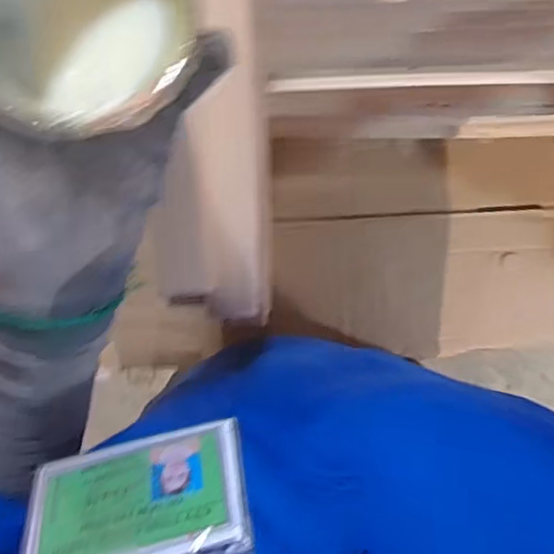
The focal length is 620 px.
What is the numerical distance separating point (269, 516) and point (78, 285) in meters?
0.125

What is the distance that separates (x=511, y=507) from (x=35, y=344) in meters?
0.226

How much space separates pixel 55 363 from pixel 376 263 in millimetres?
445

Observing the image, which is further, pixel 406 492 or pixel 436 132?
pixel 436 132

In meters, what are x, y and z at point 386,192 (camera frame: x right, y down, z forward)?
(0.115, -0.088, 0.660)

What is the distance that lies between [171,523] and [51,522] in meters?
0.057

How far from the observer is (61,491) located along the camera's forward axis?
0.917 feet

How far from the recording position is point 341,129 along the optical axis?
0.642m

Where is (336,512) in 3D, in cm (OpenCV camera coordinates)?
(2.6, 10.3, 27.0)

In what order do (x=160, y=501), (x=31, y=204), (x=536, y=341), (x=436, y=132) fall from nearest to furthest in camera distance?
(x=31, y=204)
(x=160, y=501)
(x=436, y=132)
(x=536, y=341)

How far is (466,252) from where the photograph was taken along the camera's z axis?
0.664 meters

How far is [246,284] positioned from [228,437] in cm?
11.3

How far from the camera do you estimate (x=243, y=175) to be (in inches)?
14.07

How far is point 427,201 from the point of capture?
657 millimetres

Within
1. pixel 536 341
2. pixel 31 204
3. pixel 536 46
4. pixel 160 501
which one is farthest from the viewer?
pixel 536 341

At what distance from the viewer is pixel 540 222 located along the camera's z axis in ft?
2.132

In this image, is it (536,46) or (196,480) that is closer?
(196,480)

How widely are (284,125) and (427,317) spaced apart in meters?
0.255

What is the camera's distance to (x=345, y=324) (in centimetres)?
68.0

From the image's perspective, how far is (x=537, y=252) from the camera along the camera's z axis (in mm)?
659

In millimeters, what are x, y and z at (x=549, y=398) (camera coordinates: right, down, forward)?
(617, 274, 1412)

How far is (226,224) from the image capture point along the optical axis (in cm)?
35.7
